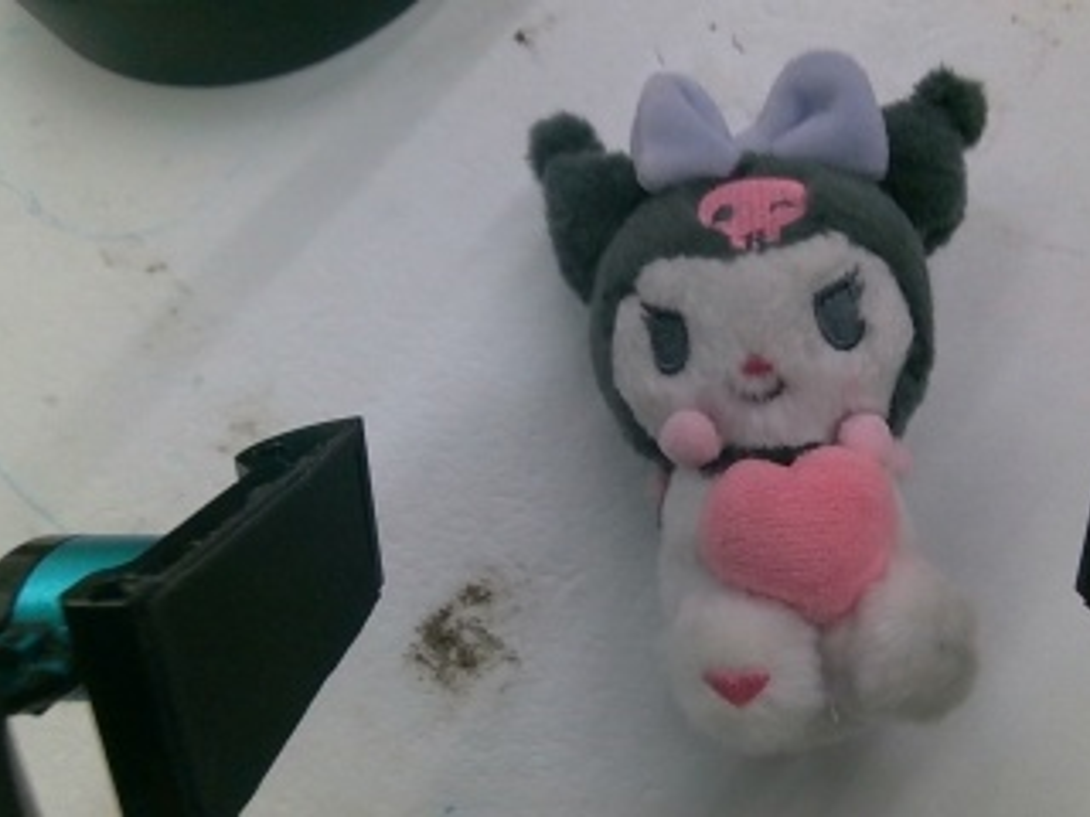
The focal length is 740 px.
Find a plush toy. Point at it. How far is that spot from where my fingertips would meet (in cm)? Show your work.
Where the fingertips would meet: at (717, 457), depth ≈ 11.4 cm
Plush toy: at (747, 243), depth ≈ 12.1 cm
Forward = object depth - fingertip depth = 12.1 - 11.4 = 0.7 cm
Right of the fingertips ≈ 0.6 cm
Down from the fingertips ≈ -3.4 cm
Total distance = √(forward² + right² + down²) = √(0.7² + 0.6² + (-3.4)²) = 3.5 cm
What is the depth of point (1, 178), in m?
0.203
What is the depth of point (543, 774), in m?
0.150
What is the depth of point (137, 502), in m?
0.173
